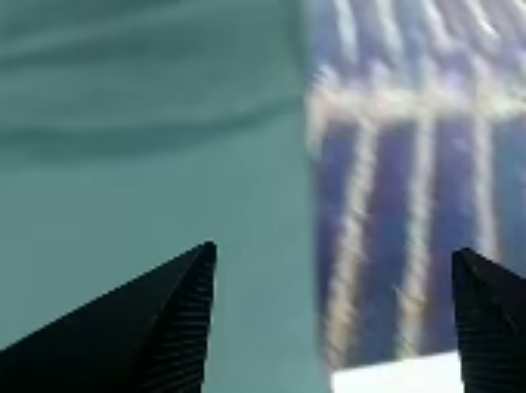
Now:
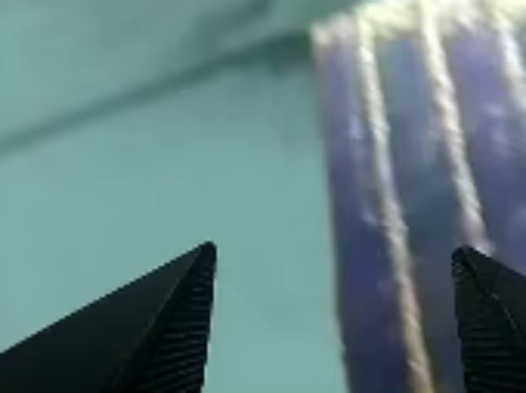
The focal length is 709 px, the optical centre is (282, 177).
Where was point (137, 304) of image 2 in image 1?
on the gripper
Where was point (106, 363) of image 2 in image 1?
on the gripper
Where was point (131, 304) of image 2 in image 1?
on the gripper
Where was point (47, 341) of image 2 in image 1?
on the gripper
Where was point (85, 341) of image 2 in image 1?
on the gripper
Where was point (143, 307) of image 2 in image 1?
on the gripper
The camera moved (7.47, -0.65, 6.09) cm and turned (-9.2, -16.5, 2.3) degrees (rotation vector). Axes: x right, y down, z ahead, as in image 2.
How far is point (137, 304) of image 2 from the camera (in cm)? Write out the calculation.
Match in image 1: it moves with the camera, so can't triangulate
Depth by eye ≈ 13.8 cm
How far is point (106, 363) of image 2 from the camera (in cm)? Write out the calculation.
Match in image 1: it moves with the camera, so can't triangulate
Depth by eye ≈ 12.0 cm
